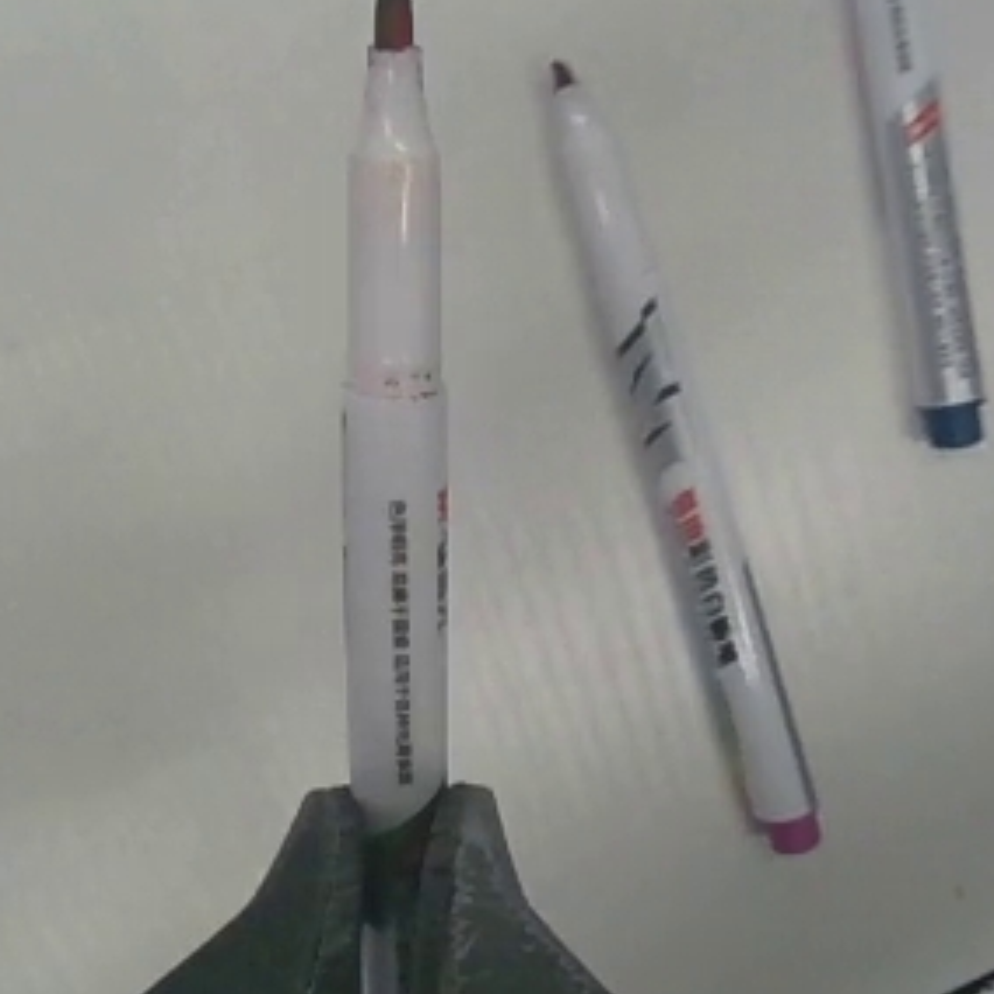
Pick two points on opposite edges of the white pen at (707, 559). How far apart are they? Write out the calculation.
Physical size: about 13.1 cm
Edges: (568, 71), (792, 852)
Apparent size = sqrt((792 - 568)^2 + (852 - 71)^2) = 812 px
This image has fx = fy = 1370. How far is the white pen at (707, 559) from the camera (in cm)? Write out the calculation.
Depth = focal length * physical size / apparent size = 1370 * 13.1 / 812 = 22.1 cm
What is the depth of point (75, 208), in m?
0.191
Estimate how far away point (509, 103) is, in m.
0.203
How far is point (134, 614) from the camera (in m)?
0.204
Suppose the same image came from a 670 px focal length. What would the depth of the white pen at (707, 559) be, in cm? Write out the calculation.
Depth = focal length * physical size / apparent size = 670 * 13.1 / 812 = 10.8 cm
